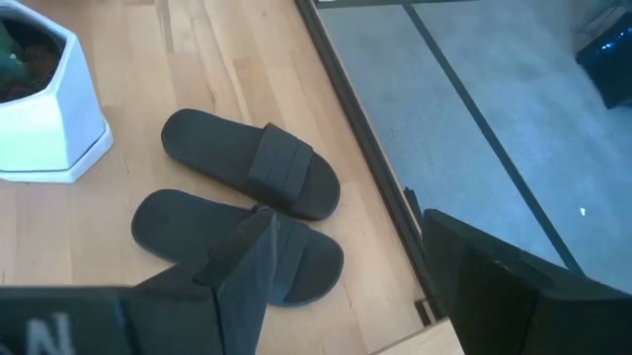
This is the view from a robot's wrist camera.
the pot seen at <44, 104> separation from fingertips	31 centimeters
